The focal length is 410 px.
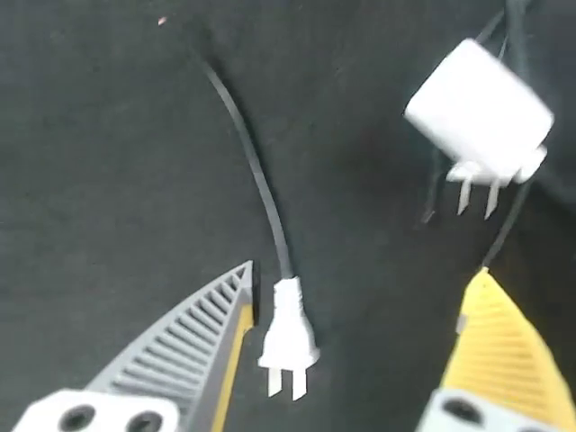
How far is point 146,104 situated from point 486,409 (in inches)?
6.92

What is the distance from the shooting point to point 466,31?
184 mm

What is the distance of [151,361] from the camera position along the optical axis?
88mm

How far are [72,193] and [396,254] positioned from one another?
158mm

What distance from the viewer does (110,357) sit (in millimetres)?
206

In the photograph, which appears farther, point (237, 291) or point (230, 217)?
point (230, 217)

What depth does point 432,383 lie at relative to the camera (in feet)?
0.669

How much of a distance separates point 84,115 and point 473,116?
172mm

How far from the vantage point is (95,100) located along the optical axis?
19.2 cm

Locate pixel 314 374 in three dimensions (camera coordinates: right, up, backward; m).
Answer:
(0.018, -0.081, -0.205)

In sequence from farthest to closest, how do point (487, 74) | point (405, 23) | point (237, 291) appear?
point (405, 23), point (487, 74), point (237, 291)

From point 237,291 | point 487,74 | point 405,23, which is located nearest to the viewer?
point 237,291

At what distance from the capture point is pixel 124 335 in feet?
0.669

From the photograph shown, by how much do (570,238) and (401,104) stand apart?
0.102 m

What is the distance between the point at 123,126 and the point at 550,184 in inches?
7.91

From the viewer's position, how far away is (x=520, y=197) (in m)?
0.192

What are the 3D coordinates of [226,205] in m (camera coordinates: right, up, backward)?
(-0.025, 0.003, -0.196)

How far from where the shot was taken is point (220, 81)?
0.189m

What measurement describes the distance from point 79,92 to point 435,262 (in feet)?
0.609

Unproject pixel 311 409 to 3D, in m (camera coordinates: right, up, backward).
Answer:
(0.017, -0.099, -0.207)

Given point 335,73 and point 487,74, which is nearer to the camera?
point 487,74

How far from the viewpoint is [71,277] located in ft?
0.660
